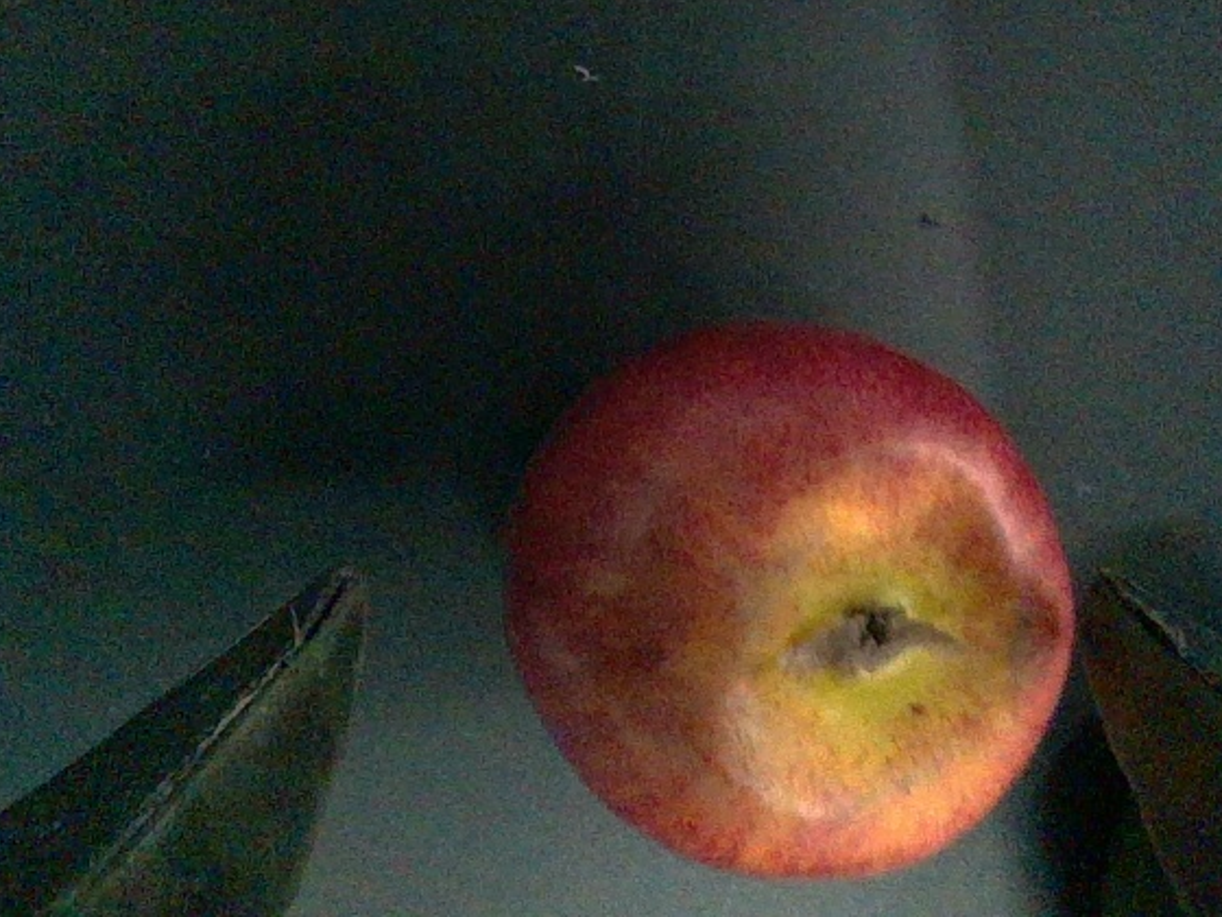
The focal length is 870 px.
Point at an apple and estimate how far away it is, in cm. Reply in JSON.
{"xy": [788, 594], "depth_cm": 9.1}
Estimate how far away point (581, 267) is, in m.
0.17
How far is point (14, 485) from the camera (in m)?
0.15
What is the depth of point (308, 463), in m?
0.16
